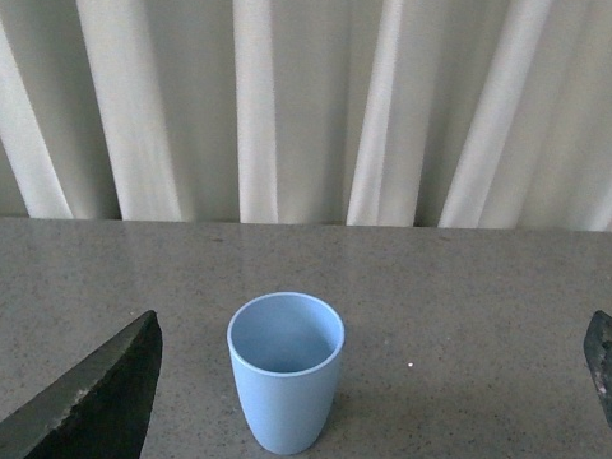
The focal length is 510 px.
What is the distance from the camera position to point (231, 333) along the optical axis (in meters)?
0.34

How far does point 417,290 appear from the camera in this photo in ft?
1.79

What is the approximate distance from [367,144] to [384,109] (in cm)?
4.9

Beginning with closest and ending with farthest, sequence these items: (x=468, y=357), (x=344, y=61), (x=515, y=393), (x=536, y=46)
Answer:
(x=515, y=393), (x=468, y=357), (x=536, y=46), (x=344, y=61)

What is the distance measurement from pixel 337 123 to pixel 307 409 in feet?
1.18

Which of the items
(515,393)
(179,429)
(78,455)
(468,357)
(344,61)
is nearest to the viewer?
(78,455)

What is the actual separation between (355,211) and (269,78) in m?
0.20

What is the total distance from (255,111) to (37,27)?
23.8 centimetres

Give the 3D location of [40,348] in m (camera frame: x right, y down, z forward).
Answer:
(-0.242, 0.109, 0.470)

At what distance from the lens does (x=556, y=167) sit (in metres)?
0.62

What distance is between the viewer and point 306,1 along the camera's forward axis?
0.50 meters

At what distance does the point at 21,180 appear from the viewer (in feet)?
2.08

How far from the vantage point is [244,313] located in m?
0.36

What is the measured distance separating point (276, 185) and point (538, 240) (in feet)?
1.10

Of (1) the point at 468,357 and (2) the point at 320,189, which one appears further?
(2) the point at 320,189

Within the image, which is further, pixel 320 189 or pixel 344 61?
pixel 320 189

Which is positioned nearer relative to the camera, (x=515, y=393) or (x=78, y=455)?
(x=78, y=455)

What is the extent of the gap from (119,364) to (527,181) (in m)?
0.61

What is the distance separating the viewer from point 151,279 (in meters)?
0.56

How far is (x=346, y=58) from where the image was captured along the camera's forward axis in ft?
1.82

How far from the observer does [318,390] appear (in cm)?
33.2

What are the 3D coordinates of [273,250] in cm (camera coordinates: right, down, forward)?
(-3.8, 2.5, 60.6)

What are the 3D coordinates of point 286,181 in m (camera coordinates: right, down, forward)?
(-0.023, -0.057, 0.614)
